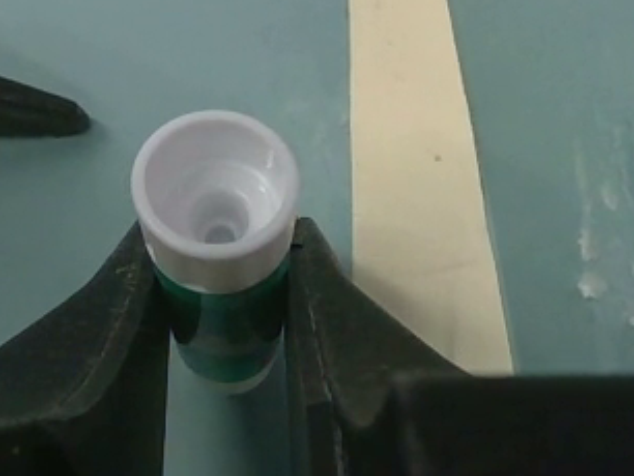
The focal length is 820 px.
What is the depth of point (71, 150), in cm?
18.5
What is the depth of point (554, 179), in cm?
15.5
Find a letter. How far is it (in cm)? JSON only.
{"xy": [413, 129], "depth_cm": 16.5}
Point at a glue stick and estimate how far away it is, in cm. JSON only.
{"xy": [214, 201], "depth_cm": 10.5}
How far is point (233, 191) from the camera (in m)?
0.105
